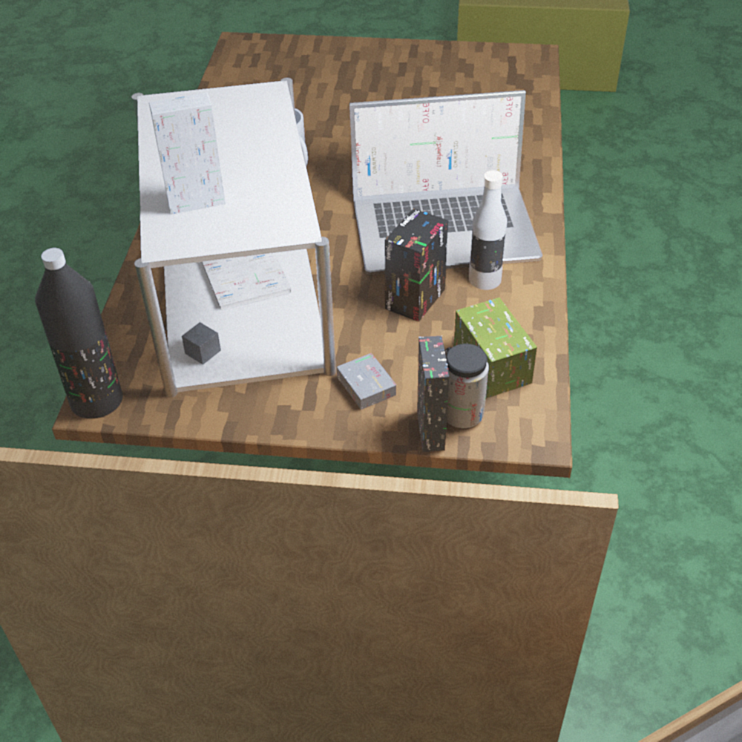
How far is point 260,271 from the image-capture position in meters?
1.917

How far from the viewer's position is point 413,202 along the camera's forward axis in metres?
2.075

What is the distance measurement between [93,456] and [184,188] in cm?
50.4

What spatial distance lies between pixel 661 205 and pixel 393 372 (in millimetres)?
1674

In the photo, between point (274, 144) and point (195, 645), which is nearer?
point (195, 645)

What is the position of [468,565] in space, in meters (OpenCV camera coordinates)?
(0.124, 0.247, 1.318)

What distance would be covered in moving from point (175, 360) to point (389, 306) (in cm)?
39.2

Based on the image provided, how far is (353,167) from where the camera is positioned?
203.8 cm

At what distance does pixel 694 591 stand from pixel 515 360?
2.739 feet

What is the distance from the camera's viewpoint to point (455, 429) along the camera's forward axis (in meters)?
1.672

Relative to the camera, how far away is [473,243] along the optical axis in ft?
6.069

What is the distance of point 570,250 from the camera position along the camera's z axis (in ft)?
9.788

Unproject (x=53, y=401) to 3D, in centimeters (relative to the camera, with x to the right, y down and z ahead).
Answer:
(-79.9, 7.7, 260.2)

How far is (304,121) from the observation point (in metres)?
2.312

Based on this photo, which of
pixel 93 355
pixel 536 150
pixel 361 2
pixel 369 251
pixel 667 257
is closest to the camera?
pixel 93 355

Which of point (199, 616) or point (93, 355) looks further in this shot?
point (93, 355)

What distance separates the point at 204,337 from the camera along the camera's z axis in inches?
68.91
